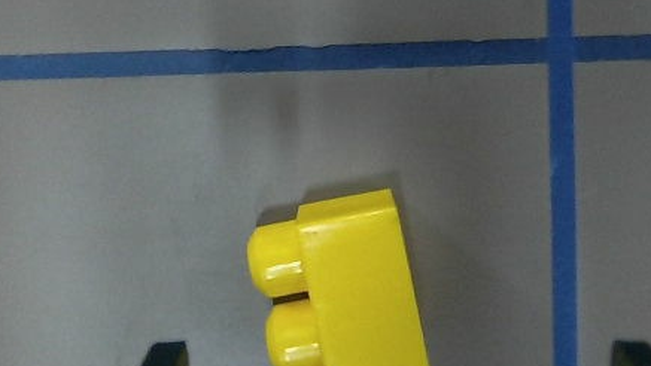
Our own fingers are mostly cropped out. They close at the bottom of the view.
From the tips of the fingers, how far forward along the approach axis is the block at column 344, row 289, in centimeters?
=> 8.4
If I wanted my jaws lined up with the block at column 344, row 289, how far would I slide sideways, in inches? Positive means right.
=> -0.6
